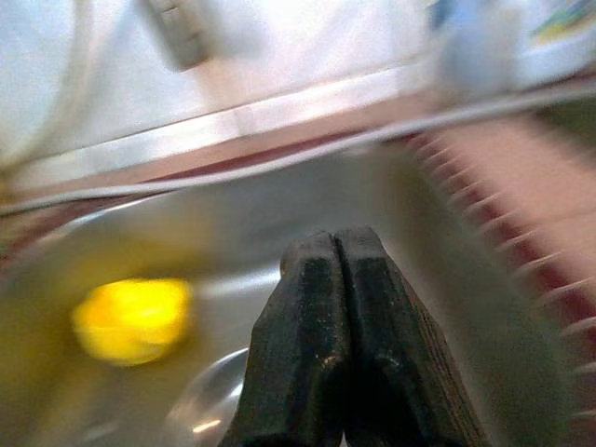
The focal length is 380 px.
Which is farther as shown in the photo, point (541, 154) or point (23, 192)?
point (23, 192)

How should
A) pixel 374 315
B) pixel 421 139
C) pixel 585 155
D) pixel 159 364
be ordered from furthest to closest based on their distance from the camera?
pixel 159 364, pixel 421 139, pixel 585 155, pixel 374 315

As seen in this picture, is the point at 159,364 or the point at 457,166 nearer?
the point at 457,166

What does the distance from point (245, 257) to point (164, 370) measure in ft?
0.474

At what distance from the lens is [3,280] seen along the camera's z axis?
1.123 feet

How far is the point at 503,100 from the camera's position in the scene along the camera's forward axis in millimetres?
328

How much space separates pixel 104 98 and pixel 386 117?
317 millimetres

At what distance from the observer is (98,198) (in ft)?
1.348

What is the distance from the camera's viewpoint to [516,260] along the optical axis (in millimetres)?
193

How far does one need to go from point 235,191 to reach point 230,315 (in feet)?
0.468

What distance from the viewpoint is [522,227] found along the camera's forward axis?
0.667ft

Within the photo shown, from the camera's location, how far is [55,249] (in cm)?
38.6

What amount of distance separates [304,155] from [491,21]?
19.3 centimetres

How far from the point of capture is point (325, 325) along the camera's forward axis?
6.0cm

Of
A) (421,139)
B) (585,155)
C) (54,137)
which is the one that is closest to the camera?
(585,155)

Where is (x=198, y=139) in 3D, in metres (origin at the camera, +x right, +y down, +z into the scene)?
(-0.119, -0.097, 0.455)

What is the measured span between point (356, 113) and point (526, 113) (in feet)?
0.552

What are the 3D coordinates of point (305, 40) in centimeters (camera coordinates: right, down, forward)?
(1.0, -19.4, 40.4)

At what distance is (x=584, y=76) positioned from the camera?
0.348 meters

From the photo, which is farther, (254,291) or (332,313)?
(254,291)

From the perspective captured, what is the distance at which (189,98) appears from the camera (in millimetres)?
430

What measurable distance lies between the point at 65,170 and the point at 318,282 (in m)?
0.502

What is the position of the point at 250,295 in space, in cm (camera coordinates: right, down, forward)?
(-5.4, 9.0, 43.7)
